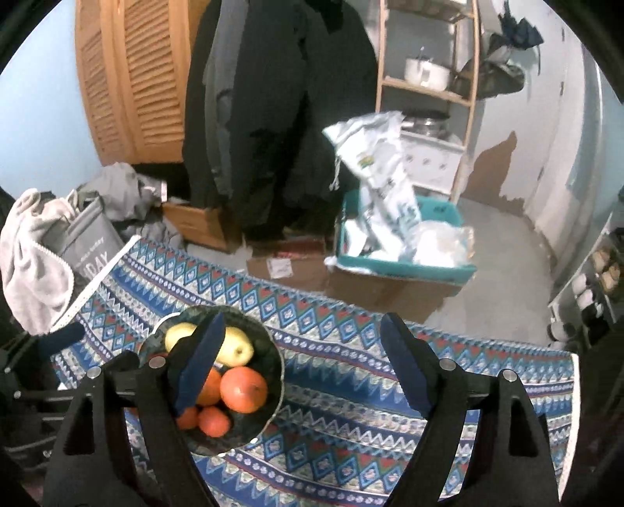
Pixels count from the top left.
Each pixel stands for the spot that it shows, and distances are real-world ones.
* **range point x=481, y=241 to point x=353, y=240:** 97.6cm.
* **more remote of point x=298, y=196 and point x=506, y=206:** Point x=506, y=206.
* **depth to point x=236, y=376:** 27.7cm.
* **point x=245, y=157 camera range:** 51.3cm.
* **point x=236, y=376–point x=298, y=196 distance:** 51.0cm.
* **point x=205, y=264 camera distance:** 47.0cm.
